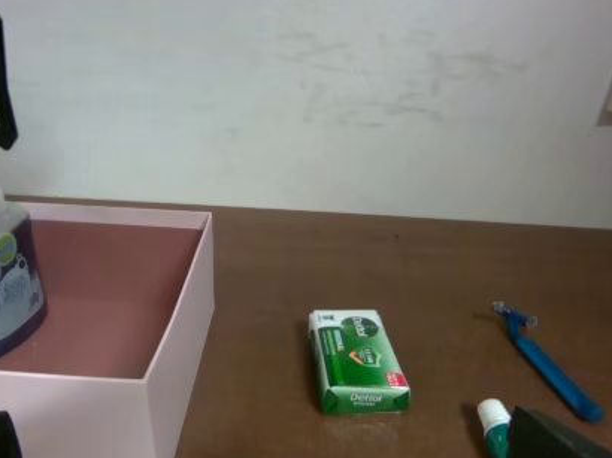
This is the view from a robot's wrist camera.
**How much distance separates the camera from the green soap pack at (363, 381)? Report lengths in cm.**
31.5 centimetres

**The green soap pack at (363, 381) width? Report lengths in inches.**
2.2 inches

